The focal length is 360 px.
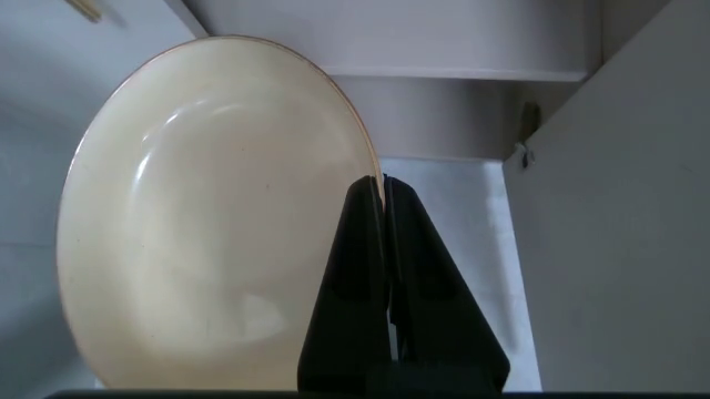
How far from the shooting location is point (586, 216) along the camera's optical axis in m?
0.435

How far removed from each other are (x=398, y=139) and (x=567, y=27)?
14.06 inches

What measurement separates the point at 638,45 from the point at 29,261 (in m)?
0.928

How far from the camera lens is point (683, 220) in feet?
1.014

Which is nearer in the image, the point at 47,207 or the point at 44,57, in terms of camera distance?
the point at 44,57

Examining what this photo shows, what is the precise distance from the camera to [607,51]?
37.9 centimetres

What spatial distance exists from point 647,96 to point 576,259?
218mm

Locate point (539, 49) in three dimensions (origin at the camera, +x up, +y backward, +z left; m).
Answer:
(0.161, -0.390, -0.201)

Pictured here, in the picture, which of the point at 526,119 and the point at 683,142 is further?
the point at 526,119

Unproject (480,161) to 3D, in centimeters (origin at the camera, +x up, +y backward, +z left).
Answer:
(7.1, -69.1, -24.3)

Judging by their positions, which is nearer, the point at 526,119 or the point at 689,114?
the point at 689,114

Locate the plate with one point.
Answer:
(211, 211)

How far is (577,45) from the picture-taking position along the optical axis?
15.23 inches

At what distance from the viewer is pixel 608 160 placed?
38.9 cm

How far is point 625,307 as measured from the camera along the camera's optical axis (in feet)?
1.262

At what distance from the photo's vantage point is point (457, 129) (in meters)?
0.698

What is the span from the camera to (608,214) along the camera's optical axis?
1.301ft

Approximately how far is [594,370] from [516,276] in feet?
1.033
